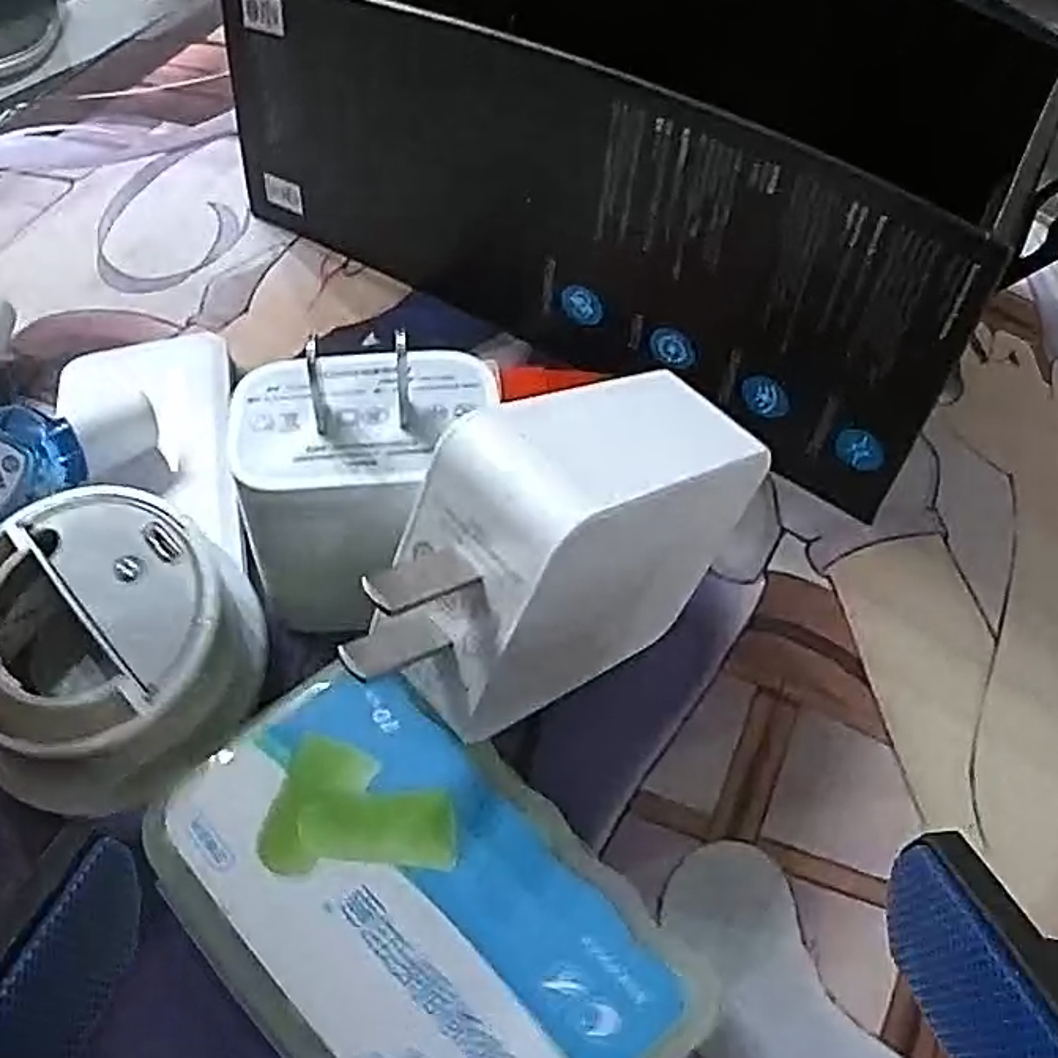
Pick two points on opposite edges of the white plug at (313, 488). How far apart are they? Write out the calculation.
True span: about 4.5 cm
Opposite edges: (260, 579), (401, 338)
Span in pixels = sqrt((401 - 260)^2 + (579 - 338)^2) = 279 px
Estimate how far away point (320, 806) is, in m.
0.134
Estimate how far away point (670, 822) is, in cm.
15.4
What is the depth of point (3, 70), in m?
0.292
